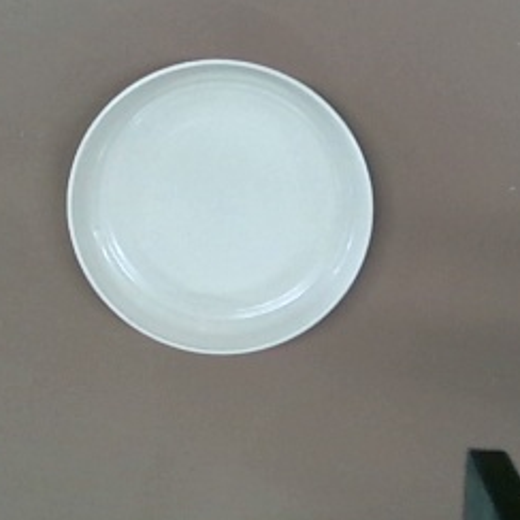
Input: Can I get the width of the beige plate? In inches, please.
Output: Probably around 7.9 in.
